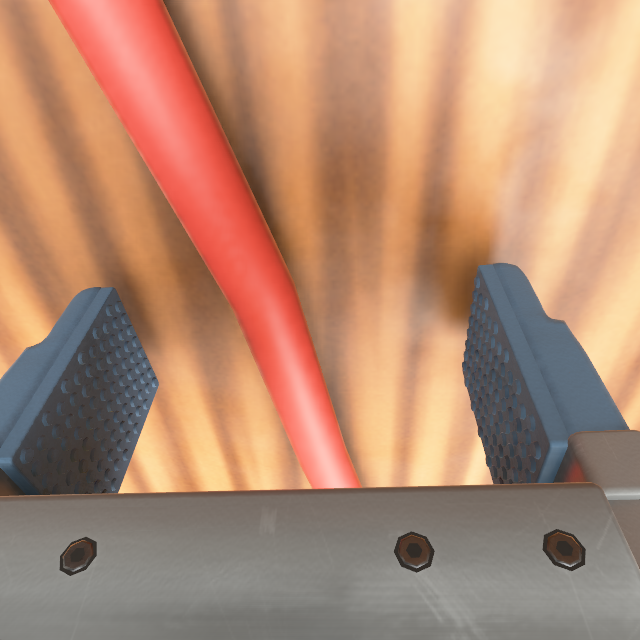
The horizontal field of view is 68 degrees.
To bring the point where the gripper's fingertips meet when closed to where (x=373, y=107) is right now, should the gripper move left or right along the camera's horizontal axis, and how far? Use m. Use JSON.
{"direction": "right", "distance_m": 0.017}

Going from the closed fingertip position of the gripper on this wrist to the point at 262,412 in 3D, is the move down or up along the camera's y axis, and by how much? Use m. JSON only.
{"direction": "down", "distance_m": 0.031}

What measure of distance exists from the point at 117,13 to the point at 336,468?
0.142 meters

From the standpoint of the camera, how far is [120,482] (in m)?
0.120

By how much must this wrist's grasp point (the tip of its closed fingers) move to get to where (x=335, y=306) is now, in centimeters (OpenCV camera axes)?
(1.0, -0.7, 0.9)

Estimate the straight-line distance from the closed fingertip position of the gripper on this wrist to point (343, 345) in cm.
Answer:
2.4

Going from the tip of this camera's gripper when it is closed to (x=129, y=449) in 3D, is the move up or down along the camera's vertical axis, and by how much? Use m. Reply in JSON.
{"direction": "down", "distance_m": 0.031}

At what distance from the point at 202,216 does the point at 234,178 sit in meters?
0.011

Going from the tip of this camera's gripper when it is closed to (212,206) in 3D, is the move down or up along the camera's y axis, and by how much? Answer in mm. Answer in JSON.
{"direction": "up", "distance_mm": 27}

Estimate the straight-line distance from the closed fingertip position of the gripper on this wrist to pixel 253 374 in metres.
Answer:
0.037

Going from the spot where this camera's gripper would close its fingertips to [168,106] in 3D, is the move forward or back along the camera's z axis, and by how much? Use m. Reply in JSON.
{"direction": "back", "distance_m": 0.042}

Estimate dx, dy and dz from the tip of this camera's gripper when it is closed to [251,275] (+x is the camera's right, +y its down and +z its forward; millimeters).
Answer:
(-11, -14, -18)

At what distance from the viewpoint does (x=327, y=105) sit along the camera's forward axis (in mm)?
104

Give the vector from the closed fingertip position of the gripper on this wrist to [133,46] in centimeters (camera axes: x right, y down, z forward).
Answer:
(-2.7, -5.1, -4.9)

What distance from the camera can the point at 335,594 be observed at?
0.182 feet

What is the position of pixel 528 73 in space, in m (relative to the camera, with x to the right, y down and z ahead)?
(0.043, -0.051, 0.099)

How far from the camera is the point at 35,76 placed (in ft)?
0.334

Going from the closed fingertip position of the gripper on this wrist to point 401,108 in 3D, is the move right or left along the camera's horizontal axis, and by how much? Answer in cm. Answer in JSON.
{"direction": "right", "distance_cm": 2.3}

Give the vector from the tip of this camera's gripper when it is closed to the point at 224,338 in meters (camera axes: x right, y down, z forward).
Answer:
(-0.025, 0.003, 0.019)
